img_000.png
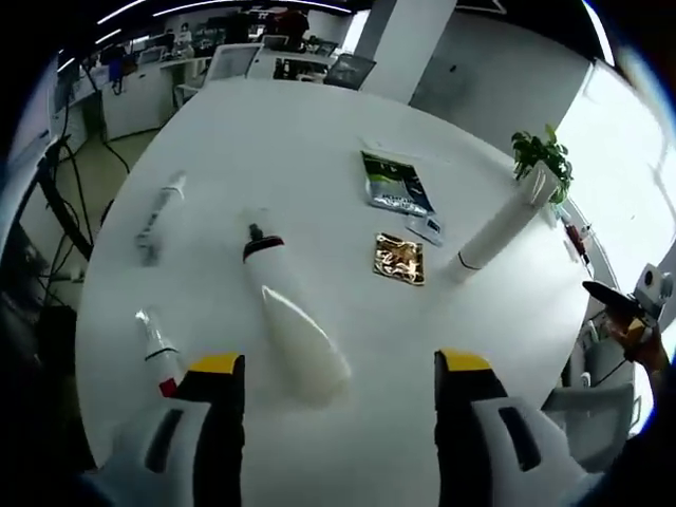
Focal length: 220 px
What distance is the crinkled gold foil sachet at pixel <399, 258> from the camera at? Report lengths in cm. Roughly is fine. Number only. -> 26
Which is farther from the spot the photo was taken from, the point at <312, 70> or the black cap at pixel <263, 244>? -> point at <312, 70>
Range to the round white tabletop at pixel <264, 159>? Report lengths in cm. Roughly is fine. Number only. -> 31
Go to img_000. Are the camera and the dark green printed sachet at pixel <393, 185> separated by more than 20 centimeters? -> Yes.
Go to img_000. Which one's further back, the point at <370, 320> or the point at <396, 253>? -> point at <396, 253>
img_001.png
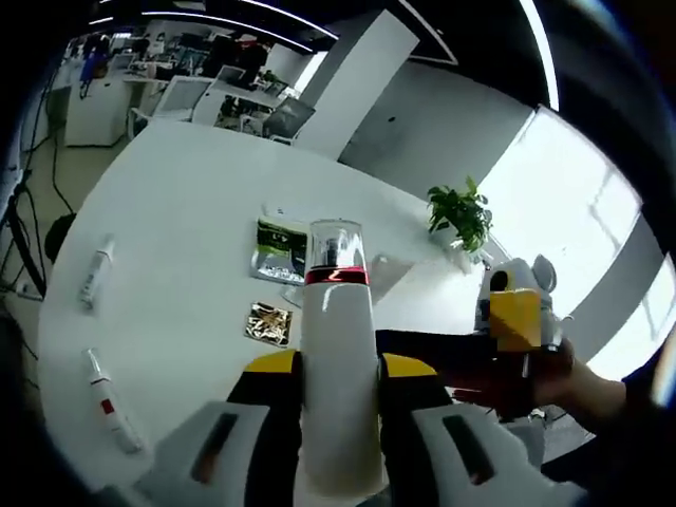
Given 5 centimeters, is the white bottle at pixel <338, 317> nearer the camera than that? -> No.
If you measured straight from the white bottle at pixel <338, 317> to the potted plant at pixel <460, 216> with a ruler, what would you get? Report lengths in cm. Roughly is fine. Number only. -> 100
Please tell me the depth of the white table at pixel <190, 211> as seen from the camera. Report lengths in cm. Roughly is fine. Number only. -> 36
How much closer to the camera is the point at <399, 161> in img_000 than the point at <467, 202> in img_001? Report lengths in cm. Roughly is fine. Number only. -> 49
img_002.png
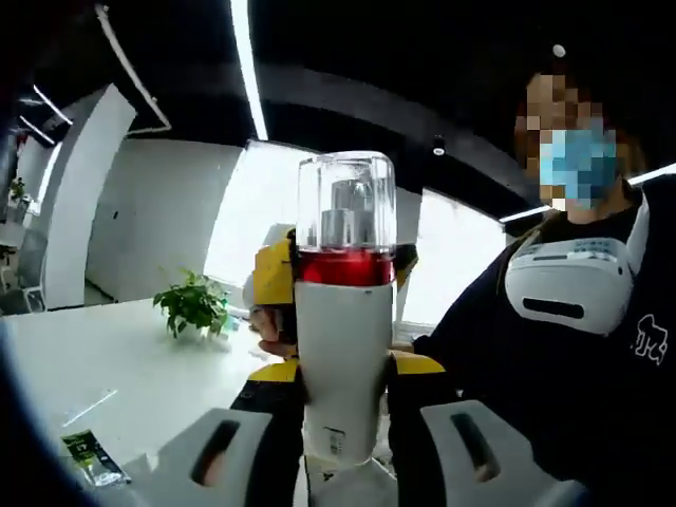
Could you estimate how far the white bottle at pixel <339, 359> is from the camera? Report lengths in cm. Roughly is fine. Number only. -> 8
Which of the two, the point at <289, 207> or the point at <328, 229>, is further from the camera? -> point at <289, 207>
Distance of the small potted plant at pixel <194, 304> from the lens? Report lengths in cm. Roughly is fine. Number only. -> 83
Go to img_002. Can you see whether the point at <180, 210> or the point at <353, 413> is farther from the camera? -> point at <180, 210>
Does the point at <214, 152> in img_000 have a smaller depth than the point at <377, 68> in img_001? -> Yes.
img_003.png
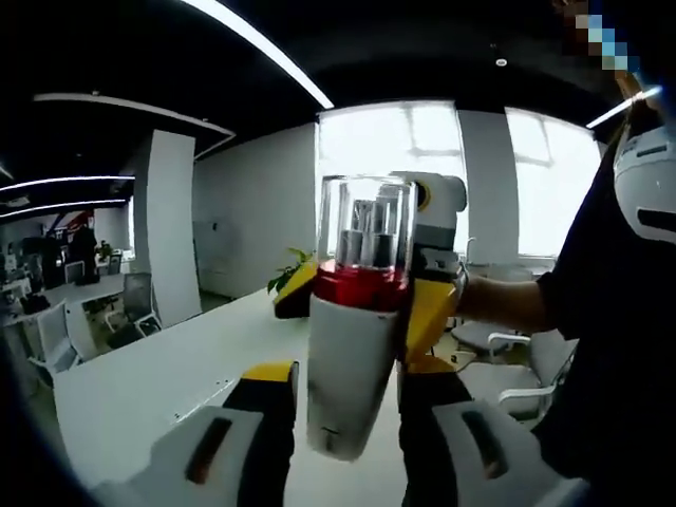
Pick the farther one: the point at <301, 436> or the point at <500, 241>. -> point at <500, 241>
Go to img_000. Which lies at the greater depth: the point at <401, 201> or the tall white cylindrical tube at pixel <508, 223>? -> point at <401, 201>
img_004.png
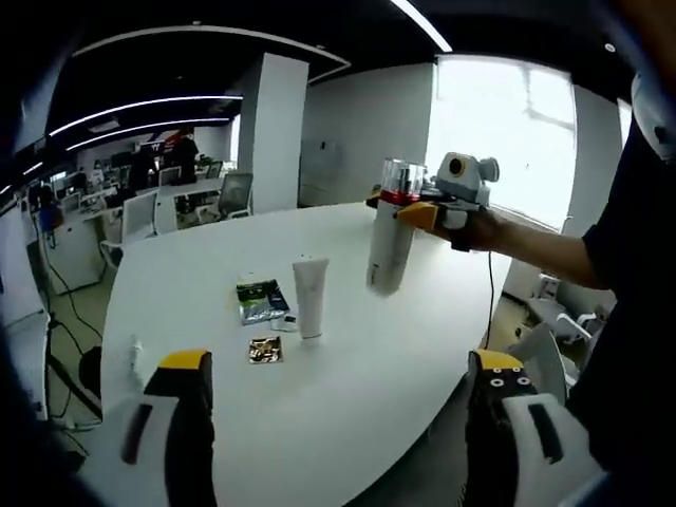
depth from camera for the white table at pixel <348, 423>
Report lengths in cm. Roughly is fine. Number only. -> 27
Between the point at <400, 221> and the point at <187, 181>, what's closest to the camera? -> point at <400, 221>
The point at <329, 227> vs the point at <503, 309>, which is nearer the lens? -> point at <329, 227>
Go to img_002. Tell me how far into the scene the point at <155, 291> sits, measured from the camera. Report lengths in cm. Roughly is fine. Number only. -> 199
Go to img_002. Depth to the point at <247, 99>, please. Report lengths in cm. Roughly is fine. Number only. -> 191
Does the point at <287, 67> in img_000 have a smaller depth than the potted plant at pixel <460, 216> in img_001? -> No.
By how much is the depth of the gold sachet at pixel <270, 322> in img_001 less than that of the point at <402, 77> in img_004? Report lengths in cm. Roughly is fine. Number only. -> 185
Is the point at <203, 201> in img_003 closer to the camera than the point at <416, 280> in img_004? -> No.
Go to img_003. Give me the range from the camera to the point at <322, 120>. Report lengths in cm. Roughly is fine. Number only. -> 248
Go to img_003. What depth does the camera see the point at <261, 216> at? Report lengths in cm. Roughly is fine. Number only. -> 285
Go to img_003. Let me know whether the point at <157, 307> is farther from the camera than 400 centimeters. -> No.
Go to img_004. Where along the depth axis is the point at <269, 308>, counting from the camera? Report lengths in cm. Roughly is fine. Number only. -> 49
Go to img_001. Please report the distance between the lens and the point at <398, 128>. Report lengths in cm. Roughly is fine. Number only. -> 290
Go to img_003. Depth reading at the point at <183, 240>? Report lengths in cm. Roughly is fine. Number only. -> 242
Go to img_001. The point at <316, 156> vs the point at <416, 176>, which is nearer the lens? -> point at <316, 156>
